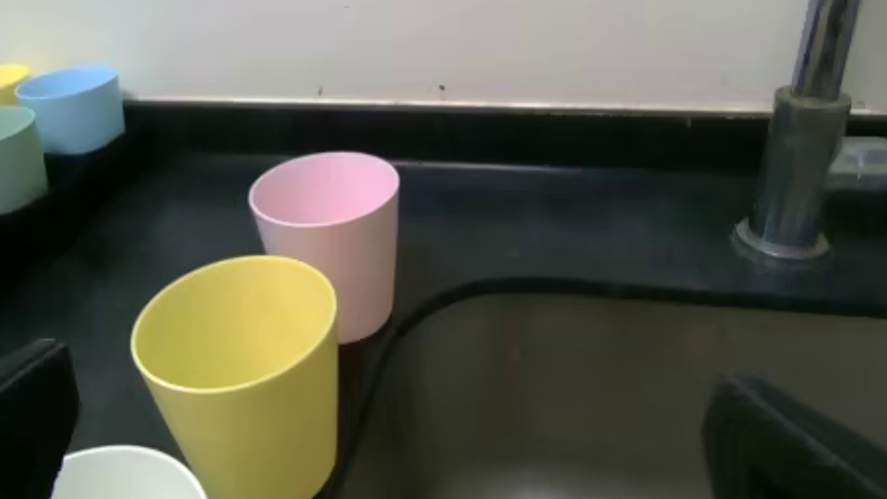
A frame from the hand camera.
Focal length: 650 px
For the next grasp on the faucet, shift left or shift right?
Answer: Right.
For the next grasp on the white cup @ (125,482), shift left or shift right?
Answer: Left.
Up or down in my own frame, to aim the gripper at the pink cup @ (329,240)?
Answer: Down.
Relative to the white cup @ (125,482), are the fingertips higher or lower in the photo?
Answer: Higher.
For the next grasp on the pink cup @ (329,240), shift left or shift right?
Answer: Left.
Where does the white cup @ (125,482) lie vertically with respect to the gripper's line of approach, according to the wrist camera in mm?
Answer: 162 millimetres down.
